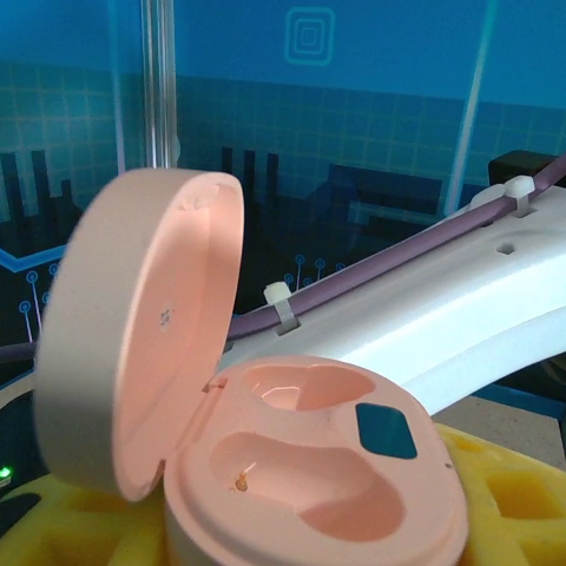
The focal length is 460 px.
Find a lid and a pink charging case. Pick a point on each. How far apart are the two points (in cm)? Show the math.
Lid: at (138, 311), depth ≈ 5.8 cm
Pink charging case: at (267, 448), depth ≈ 7.3 cm
Gap in the image plane ≈ 2.7 cm
Depth gap = 7.3 - 5.8 = 1.5 cm
Distance = √(gap in the image plane² + depth gap²) = √(2.7² + 1.5²) = 3.1 cm
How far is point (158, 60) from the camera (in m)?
0.736
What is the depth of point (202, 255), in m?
0.091
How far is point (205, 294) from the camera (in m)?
0.098
